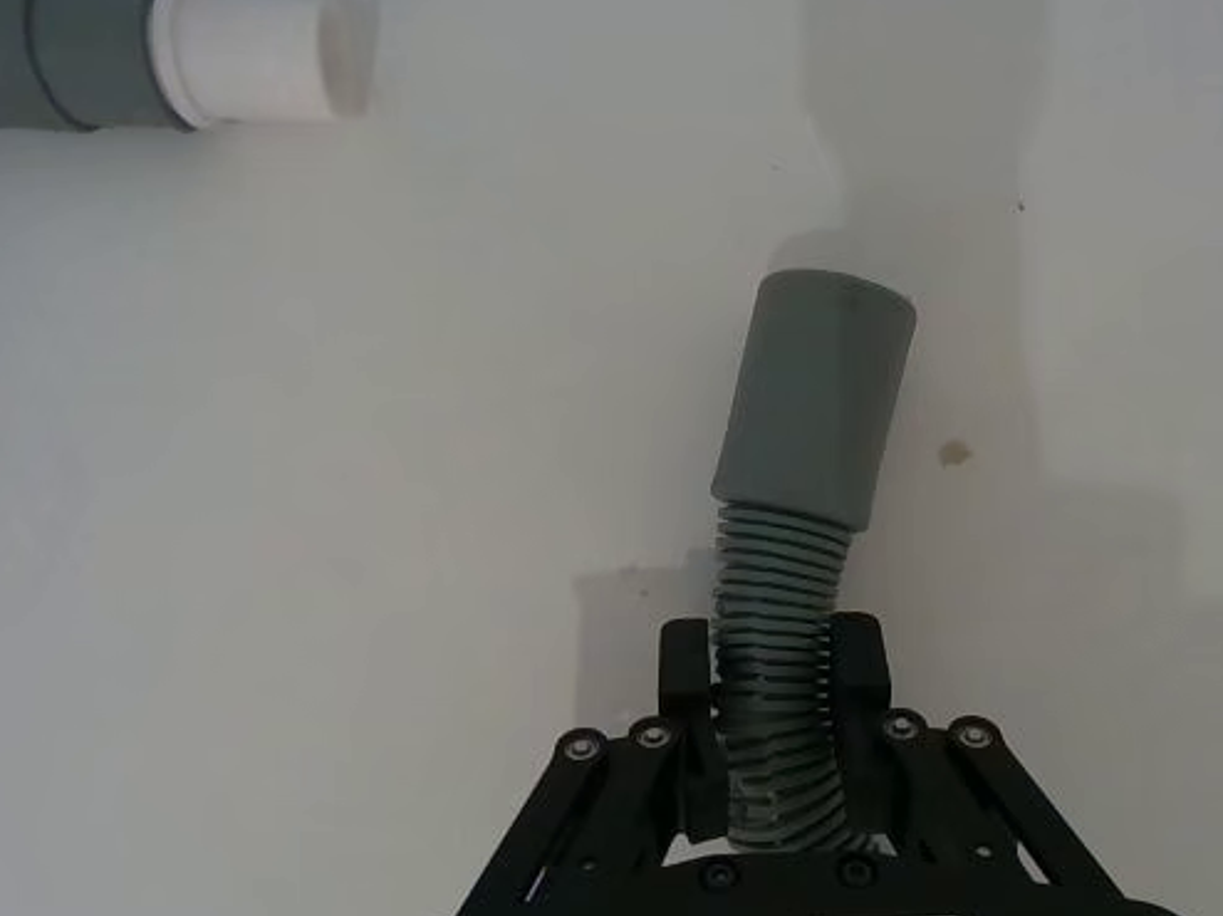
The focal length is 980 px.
[request] 60mm: is the grey socket at pixel (x=820, y=389) wider than that? Reply YES or NO.
[reply] NO
[request] Estimate the camera's range to the grey socket at pixel (x=820, y=389). I need it in millimeters. Leave out the unit.
[reply] 170
[request] Actual length of the grey socket at pixel (x=820, y=389), please. I need it in millimeters. Leave out the unit.
[reply] 42
